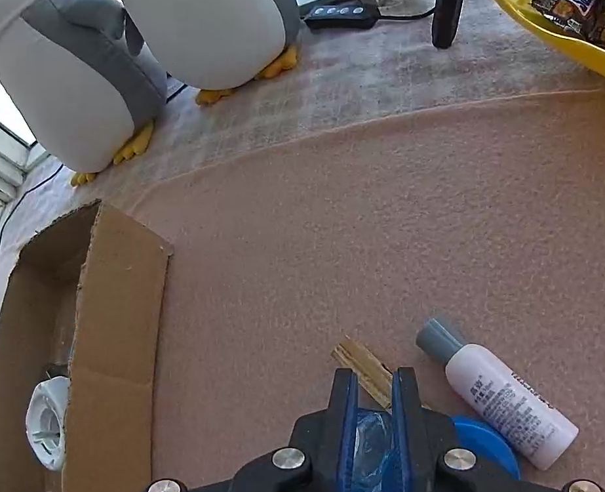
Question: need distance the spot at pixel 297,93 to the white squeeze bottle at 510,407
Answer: In the real scene, the spot at pixel 297,93 and the white squeeze bottle at 510,407 are separated by 251 mm, point to point.

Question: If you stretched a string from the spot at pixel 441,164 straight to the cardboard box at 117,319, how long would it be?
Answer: The direct distance between the spot at pixel 441,164 and the cardboard box at 117,319 works out to 195 mm.

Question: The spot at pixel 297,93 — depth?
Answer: Along the camera's viewing axis, the spot at pixel 297,93 is 286 mm out.

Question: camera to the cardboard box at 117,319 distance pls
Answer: Looking through the camera, the cardboard box at 117,319 is about 212 mm away.

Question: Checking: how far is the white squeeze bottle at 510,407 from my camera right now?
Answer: The estimated depth of the white squeeze bottle at 510,407 from the camera is 114 mm.

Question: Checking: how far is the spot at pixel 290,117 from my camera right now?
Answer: Measured from the camera, the spot at pixel 290,117 is 275 mm away.

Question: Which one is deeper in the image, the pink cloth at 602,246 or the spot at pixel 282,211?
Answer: Comparing how far the spot at pixel 282,211 and the pink cloth at 602,246 are from the camera, the farther is the spot at pixel 282,211.

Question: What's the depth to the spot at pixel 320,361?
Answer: The z-distance from the camera to the spot at pixel 320,361 is 180 mm.

